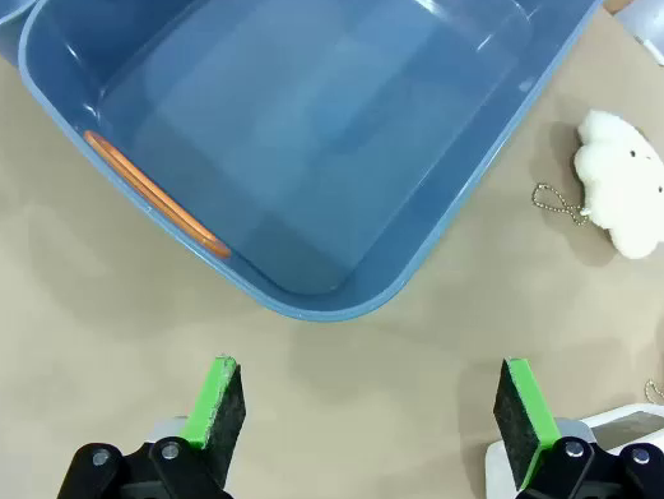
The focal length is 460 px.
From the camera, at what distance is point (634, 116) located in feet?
0.935

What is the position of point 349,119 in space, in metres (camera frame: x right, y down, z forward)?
(0.010, -0.073, 0.252)

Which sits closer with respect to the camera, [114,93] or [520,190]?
[114,93]

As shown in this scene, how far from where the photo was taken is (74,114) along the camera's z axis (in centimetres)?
18.5

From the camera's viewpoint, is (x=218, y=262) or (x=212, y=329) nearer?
(x=218, y=262)

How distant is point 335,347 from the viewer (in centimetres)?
25.0

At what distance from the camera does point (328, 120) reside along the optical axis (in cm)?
25.1

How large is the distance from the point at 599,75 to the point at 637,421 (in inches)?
9.69

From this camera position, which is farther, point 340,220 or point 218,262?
point 340,220

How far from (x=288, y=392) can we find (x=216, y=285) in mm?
71

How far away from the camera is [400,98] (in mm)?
257

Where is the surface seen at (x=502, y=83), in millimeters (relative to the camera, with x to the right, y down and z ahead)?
(106, -104, 262)

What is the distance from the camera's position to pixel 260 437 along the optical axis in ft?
0.795

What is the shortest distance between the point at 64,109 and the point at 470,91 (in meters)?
0.225

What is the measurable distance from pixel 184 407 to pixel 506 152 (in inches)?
9.62

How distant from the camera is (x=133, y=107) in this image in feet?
0.789

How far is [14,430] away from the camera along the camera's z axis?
0.737ft

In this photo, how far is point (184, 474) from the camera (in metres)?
0.084

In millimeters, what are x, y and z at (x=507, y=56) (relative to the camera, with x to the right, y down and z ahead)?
(114, -126, 269)

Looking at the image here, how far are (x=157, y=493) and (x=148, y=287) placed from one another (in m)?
0.169

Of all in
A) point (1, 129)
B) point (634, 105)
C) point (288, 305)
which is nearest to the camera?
point (288, 305)

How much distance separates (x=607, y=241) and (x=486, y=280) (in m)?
0.098

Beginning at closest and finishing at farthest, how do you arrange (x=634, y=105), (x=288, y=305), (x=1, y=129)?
(x=288, y=305)
(x=1, y=129)
(x=634, y=105)
